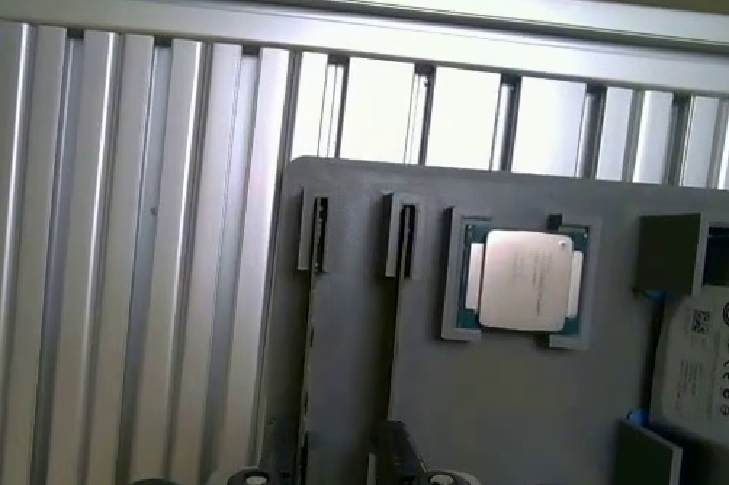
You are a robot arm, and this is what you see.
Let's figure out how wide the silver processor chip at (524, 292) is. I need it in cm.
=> ~4.0 centimeters
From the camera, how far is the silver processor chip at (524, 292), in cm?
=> ~24.3 centimeters
